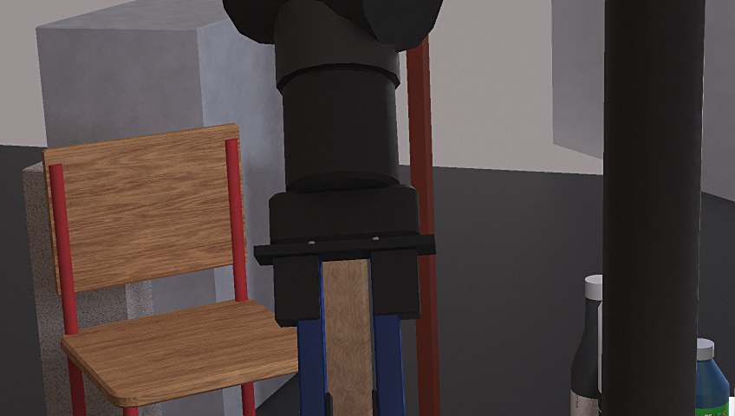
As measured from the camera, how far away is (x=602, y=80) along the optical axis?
20.567ft

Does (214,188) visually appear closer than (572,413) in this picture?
No

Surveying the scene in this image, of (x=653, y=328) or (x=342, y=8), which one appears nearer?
(x=342, y=8)

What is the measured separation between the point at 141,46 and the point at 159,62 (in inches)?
2.25

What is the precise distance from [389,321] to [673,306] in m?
0.330

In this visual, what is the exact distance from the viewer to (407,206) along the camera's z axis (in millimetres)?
795

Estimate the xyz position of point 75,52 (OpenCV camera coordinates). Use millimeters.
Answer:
(-697, -372, 3587)

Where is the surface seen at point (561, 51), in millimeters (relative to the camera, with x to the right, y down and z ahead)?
(840, -679, 6515)

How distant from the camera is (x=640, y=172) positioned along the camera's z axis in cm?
102.4

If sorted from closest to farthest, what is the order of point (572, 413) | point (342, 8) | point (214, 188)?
1. point (342, 8)
2. point (572, 413)
3. point (214, 188)

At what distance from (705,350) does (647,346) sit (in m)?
0.508

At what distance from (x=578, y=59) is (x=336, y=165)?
5729mm

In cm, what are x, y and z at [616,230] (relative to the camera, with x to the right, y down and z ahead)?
(17.4, 1.6, 104.6)

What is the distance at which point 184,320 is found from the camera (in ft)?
10.384

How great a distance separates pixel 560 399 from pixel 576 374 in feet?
7.806

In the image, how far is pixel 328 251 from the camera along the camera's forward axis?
79.2cm

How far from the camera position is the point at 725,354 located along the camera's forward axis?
4.105 metres

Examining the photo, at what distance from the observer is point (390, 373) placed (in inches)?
30.54

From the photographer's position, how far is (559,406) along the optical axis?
3.804m

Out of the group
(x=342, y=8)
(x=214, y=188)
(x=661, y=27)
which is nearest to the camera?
(x=342, y=8)

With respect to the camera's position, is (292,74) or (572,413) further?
(572,413)

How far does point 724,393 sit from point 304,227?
0.862 m

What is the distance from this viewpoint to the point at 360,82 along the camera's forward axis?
0.798m
